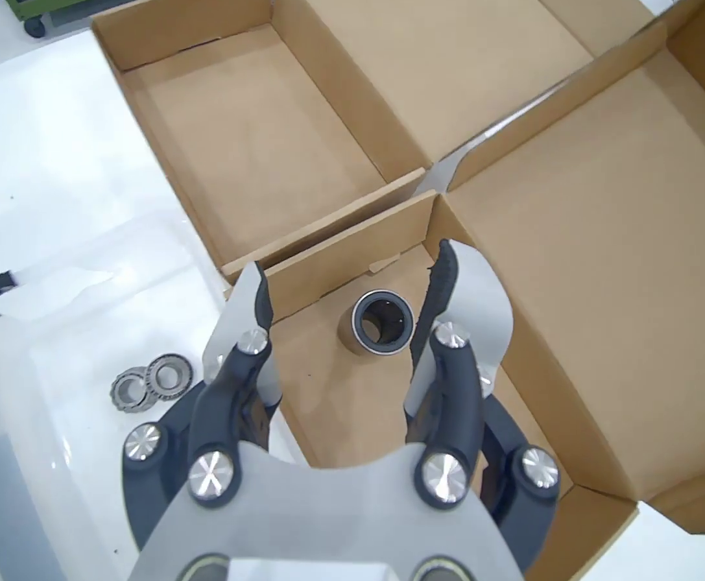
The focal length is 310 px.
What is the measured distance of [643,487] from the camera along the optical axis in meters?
0.237

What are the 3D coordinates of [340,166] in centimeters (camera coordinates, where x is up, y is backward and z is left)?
(13.9, -33.6, 1.5)

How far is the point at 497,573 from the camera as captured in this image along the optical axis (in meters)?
0.051

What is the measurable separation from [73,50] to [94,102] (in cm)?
9.2

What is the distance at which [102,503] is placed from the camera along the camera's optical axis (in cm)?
24.8

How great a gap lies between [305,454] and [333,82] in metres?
0.380

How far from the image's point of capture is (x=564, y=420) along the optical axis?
0.914 feet

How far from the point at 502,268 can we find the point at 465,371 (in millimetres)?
209

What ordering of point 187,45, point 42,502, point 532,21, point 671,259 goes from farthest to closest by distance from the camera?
point 187,45
point 532,21
point 42,502
point 671,259

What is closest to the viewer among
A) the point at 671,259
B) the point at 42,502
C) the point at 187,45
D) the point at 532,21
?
the point at 671,259

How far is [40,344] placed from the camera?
262 millimetres

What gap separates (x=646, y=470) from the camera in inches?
9.25

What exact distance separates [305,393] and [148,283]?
182 millimetres

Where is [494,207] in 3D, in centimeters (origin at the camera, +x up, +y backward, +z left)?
(7.0, -25.7, -12.0)

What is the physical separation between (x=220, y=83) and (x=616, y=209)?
16.36 inches

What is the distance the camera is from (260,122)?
332 millimetres

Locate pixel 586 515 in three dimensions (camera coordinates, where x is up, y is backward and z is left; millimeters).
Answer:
(-196, -268, -203)

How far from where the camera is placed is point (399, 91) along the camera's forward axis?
28.3 centimetres

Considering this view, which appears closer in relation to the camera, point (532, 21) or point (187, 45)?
point (532, 21)

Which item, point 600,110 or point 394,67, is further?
point 394,67

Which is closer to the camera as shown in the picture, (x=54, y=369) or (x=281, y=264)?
(x=281, y=264)

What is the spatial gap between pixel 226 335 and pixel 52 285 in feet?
0.999

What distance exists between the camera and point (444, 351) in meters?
0.084
